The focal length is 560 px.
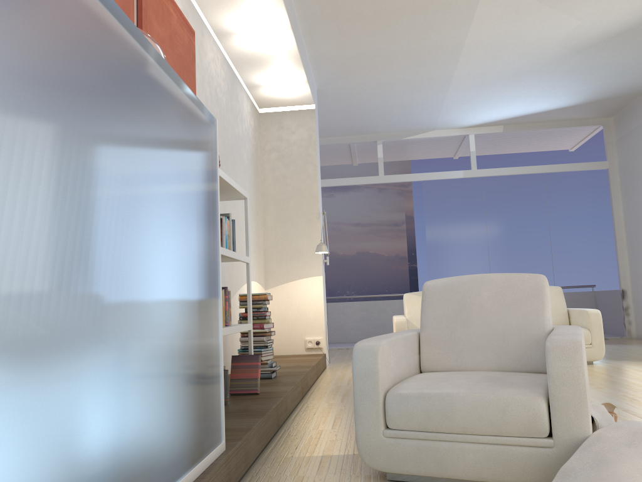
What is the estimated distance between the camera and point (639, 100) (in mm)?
8206

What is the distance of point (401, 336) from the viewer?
265cm

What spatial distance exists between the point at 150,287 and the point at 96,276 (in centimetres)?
31

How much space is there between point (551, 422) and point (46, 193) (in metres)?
1.85

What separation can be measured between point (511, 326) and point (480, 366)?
25 centimetres

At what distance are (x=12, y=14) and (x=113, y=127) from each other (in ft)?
1.37

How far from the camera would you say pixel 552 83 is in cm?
755

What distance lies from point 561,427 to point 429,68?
5.62m

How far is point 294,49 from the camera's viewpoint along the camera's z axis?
215 inches

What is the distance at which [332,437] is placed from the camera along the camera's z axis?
10.2 feet

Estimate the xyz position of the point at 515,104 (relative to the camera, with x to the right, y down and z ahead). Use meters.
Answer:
(2.90, -2.04, 8.30)

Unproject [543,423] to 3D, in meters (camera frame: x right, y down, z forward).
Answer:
(0.82, 0.67, 2.05)

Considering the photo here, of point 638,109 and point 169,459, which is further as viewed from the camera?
point 638,109

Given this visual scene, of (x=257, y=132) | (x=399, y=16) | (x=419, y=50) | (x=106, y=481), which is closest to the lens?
(x=106, y=481)

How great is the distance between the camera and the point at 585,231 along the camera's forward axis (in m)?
9.00

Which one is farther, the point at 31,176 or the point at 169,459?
the point at 169,459

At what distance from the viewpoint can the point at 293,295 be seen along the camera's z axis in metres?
6.73

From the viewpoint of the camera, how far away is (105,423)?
1300 millimetres

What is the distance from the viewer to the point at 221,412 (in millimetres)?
2257

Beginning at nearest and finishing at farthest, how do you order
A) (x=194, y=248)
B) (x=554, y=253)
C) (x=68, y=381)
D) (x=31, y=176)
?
1. (x=31, y=176)
2. (x=68, y=381)
3. (x=194, y=248)
4. (x=554, y=253)

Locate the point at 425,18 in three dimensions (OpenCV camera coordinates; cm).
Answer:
(106, -226, 566)

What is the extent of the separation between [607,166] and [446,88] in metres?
3.43

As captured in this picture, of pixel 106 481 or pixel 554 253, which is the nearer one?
pixel 106 481
